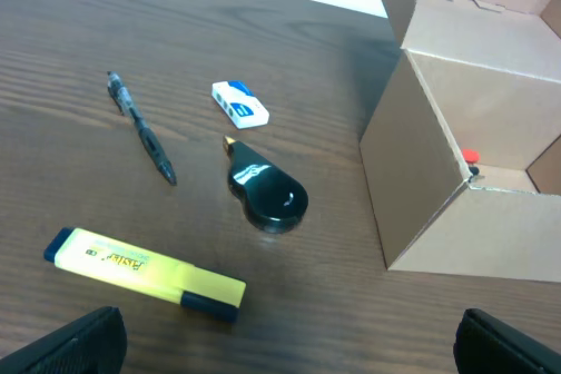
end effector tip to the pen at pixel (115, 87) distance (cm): 29.1
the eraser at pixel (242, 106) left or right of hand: left
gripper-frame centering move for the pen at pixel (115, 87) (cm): left by 14.8, then up by 2.4
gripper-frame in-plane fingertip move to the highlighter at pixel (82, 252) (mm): left by 117, then down by 45
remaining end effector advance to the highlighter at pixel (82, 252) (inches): 4.0
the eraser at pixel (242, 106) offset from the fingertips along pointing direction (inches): 9.9
